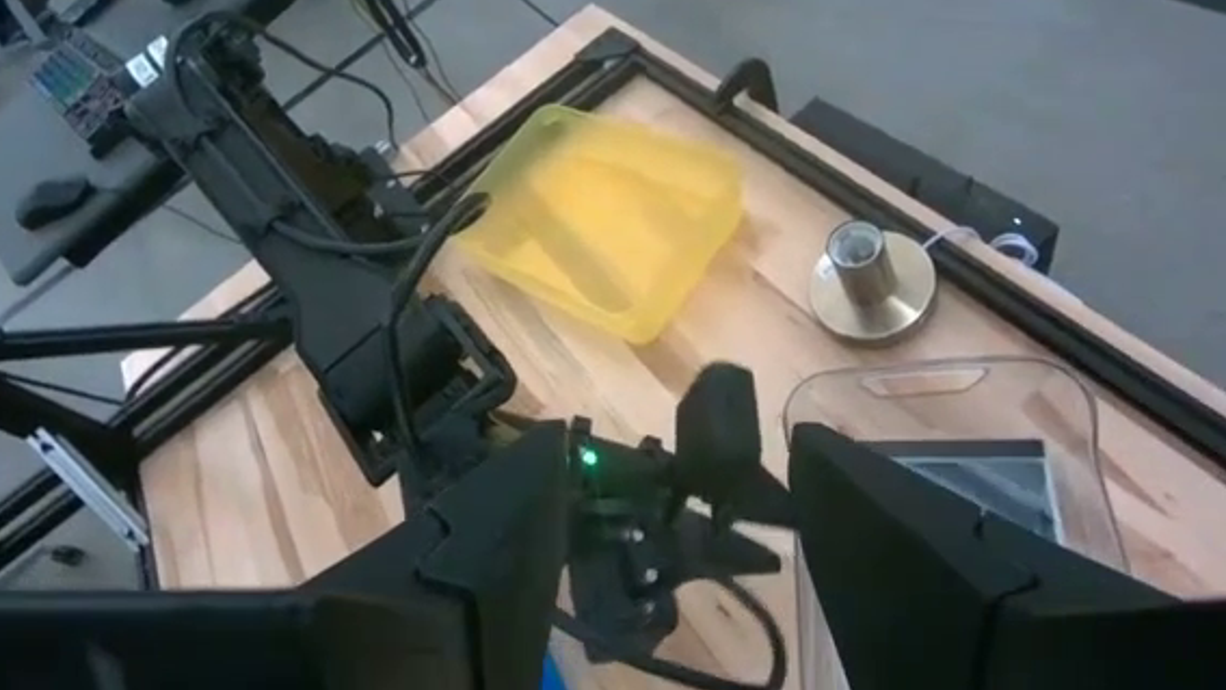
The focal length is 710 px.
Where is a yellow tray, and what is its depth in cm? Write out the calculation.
Position in the image: (602, 215)
Opposite edges: (553, 305), (650, 126)
Size in the image = sqrt((650 - 553)^2 + (305 - 126)^2) = 204 px
Actual size: about 21.2 cm
Distance = focal length * actual size / size in the image = 710 * 21.2 / 204 = 73.8 cm
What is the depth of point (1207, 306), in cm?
130.8
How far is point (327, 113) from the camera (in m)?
2.37
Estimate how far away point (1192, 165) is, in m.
1.45
